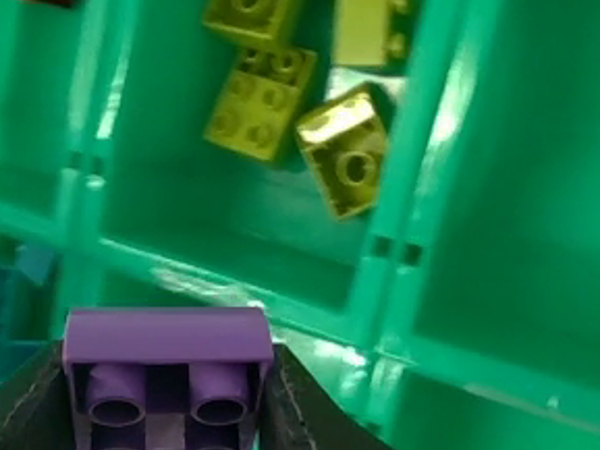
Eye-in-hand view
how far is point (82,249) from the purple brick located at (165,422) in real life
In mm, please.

183 millimeters

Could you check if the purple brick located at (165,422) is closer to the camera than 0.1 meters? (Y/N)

N

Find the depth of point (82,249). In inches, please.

12.0 inches

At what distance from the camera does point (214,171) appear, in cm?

36.2 centimeters

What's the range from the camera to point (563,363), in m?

0.272 meters

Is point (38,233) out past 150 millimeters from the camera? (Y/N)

Y

